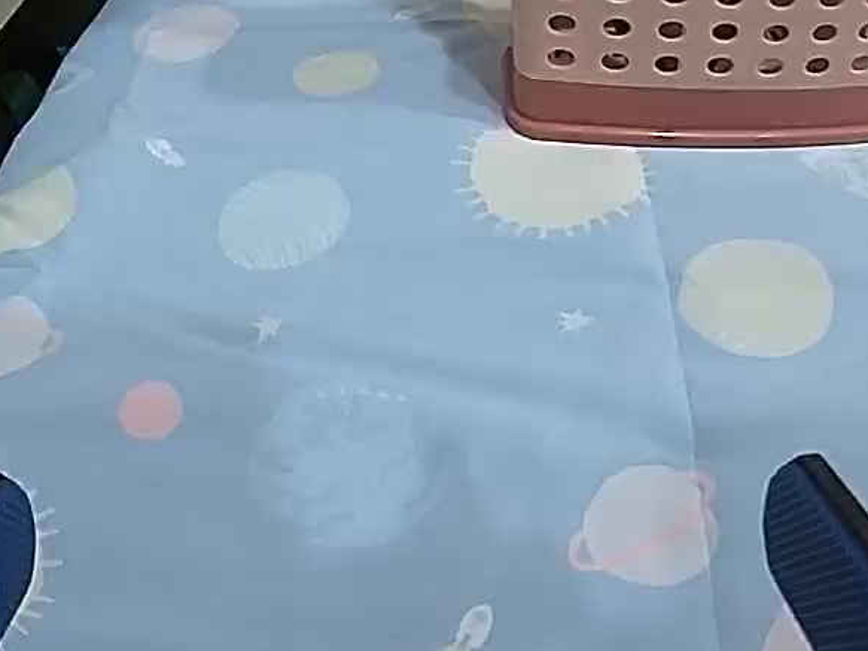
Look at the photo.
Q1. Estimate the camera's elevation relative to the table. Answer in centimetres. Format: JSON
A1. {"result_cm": 22}

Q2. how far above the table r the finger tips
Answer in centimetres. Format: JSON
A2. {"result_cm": 10}

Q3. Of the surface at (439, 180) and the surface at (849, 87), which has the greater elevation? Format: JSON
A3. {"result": "surface at (849, 87)"}

